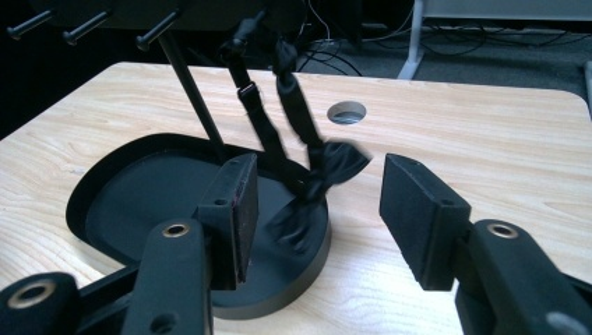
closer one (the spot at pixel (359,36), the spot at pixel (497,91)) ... The spot at pixel (497,91).
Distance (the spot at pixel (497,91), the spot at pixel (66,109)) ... 67.9 centimeters.
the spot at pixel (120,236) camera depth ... 31.3 centimeters.
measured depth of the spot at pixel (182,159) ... 37.8 centimeters.
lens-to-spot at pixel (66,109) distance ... 54.0 centimeters.
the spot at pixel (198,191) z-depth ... 33.5 centimeters.
